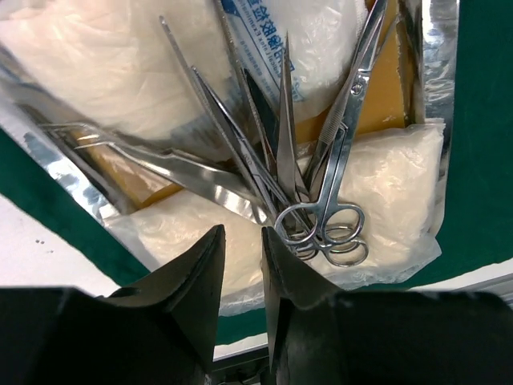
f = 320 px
Query: The scissors at <326, 206> — how far ahead of the fingertips along the approach axis (inches)? Digits only.
Result: 1
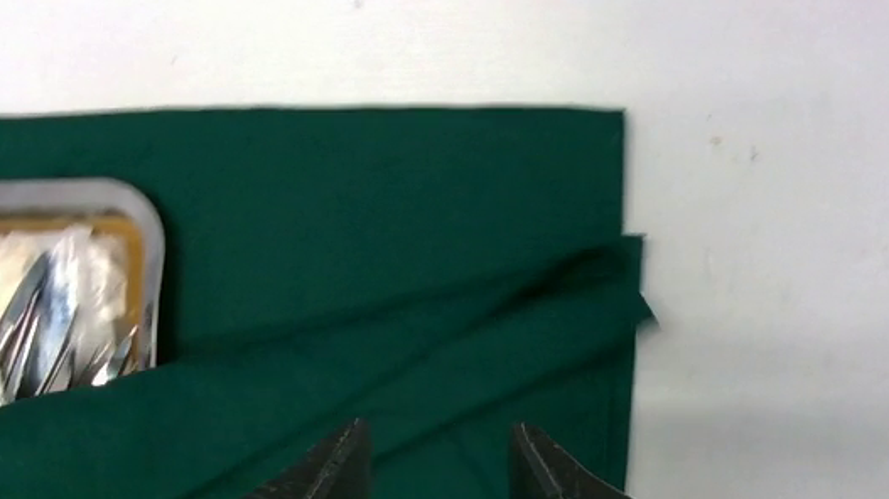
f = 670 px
Query: The green cloth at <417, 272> — how far ahead of the fingertips along the approach axis (inches)? Digits only.
Result: 5
